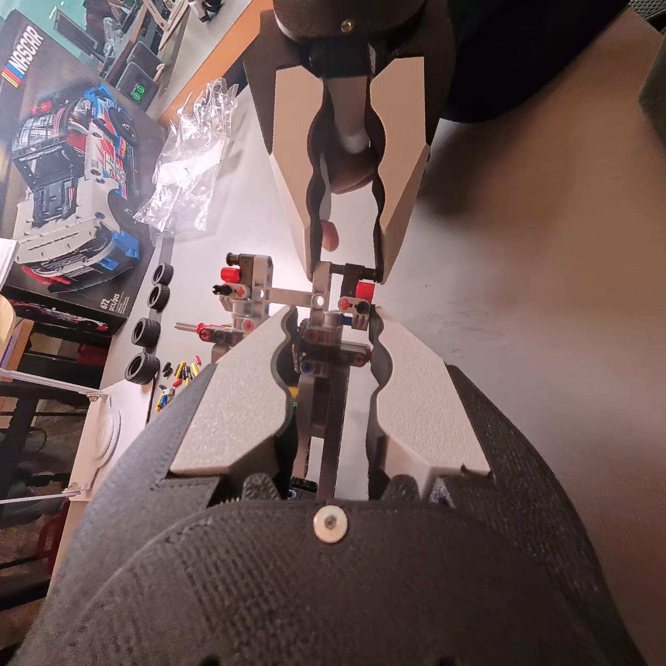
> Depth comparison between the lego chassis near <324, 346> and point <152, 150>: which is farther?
point <152, 150>
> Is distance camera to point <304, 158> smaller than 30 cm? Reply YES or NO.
YES
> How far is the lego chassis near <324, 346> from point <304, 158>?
~9.0 cm
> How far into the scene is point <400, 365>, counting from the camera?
~9.3 cm
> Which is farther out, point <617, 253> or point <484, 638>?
point <617, 253>
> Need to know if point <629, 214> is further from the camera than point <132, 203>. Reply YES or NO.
NO
